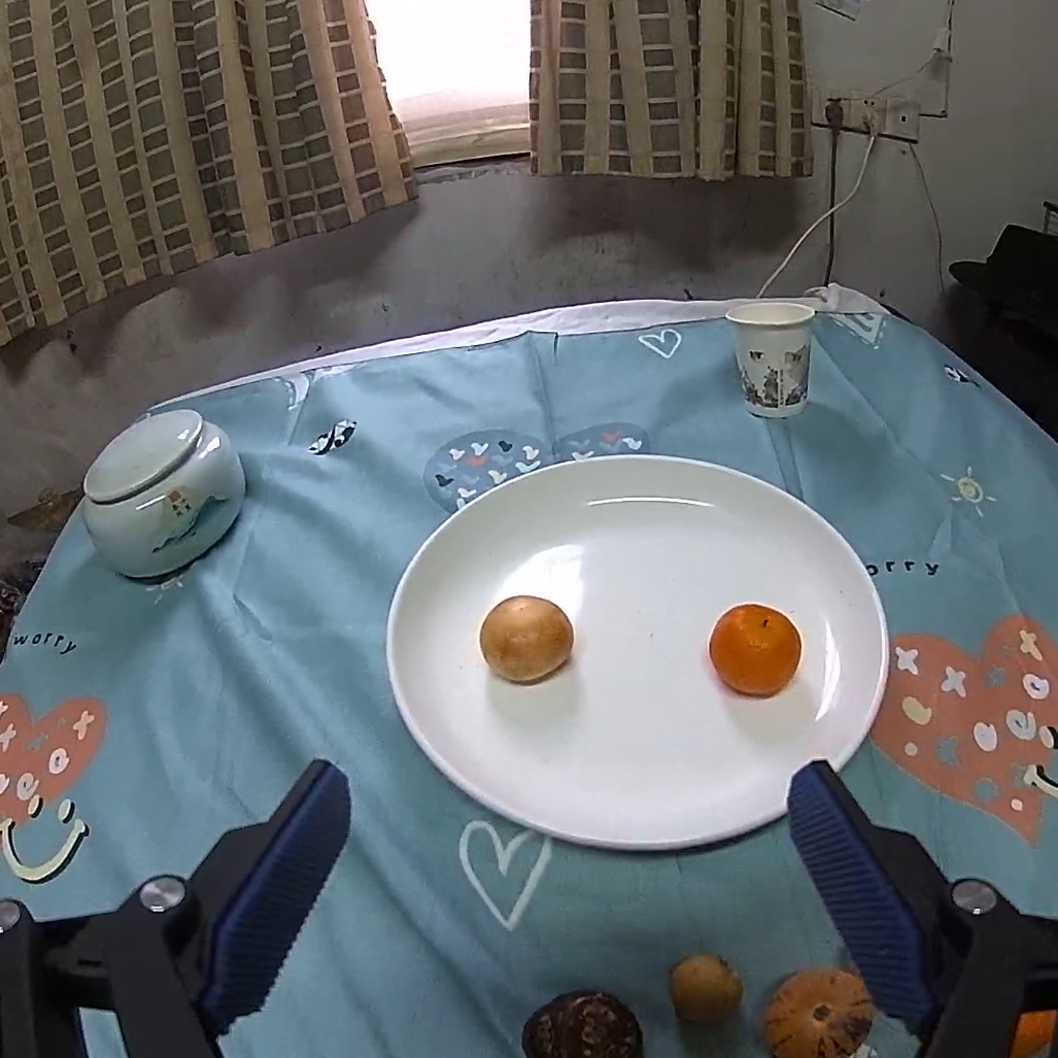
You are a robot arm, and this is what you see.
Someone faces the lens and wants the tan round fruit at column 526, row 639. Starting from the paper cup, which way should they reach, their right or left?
Right.
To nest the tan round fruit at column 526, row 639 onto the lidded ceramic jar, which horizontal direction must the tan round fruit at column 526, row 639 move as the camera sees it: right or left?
Left.
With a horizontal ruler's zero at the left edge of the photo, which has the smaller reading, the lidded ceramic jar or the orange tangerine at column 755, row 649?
The lidded ceramic jar.
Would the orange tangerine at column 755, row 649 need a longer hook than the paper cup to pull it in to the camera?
No.
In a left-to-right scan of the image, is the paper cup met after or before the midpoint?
After.
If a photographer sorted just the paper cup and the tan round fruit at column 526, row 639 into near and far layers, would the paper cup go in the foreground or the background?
The background.
